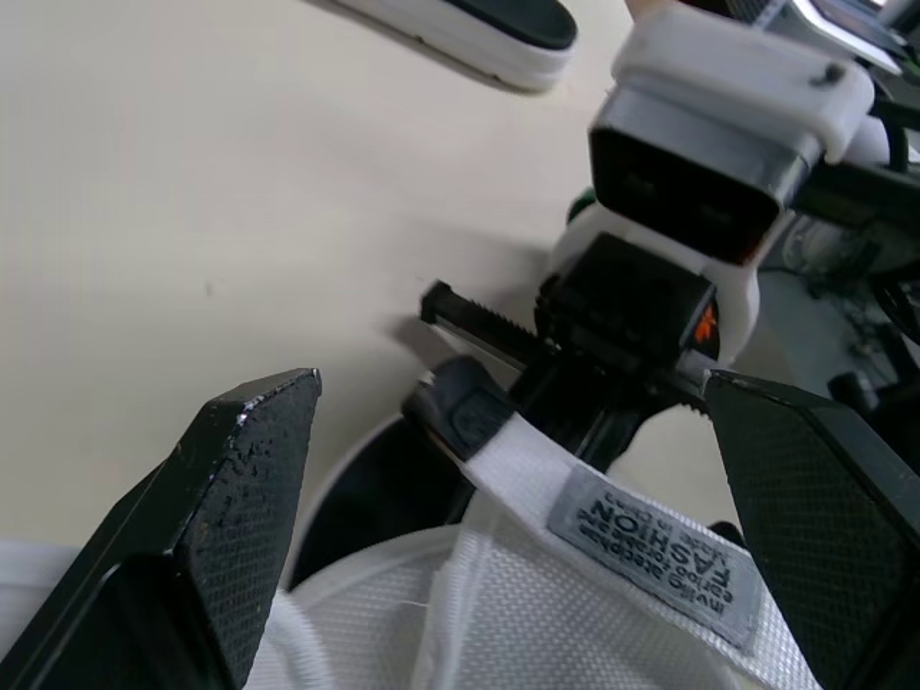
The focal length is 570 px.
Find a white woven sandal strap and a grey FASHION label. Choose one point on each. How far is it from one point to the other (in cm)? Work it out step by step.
White woven sandal strap: at (519, 475), depth ≈ 11.4 cm
Grey FASHION label: at (650, 554), depth ≈ 10.6 cm
Offset in the image plane ≈ 2.7 cm
Depth offset = 11.4 − 10.6 = 0.8 cm
Straight-line distance = √(offset in the image plane² + depth offset²) = √(2.7² + 0.8²) = 2.8 cm
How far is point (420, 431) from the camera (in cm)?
11.9
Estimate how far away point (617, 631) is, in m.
0.10
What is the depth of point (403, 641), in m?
0.10
